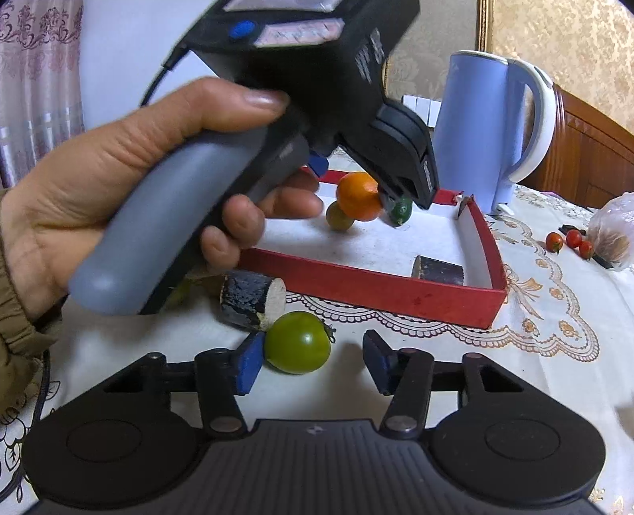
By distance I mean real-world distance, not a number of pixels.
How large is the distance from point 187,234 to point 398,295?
0.450 ft

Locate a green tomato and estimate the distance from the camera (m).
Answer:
(298, 347), 0.144 m

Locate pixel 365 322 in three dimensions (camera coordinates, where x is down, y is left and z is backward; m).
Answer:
(0.043, -0.032, -0.194)

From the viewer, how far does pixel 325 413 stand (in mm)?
136

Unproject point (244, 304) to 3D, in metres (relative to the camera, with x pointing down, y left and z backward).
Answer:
(0.027, 0.041, -0.165)

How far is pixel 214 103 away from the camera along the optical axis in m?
0.084

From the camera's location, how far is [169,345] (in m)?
0.162

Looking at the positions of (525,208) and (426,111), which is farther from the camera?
(426,111)

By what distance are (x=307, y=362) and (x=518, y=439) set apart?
0.371ft

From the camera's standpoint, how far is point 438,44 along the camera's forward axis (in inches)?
27.57

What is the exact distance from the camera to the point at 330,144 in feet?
0.467

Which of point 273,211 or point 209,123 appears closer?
point 209,123

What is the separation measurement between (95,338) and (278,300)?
0.132 meters

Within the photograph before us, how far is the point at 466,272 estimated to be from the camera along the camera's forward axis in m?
0.247

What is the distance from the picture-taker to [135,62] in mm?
861

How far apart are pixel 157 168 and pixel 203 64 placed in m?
1.104

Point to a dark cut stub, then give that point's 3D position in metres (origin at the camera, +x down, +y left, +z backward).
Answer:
(254, 293), at (0.020, 0.036, -0.166)

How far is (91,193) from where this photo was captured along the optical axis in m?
0.081

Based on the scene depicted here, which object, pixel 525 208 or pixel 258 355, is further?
pixel 525 208
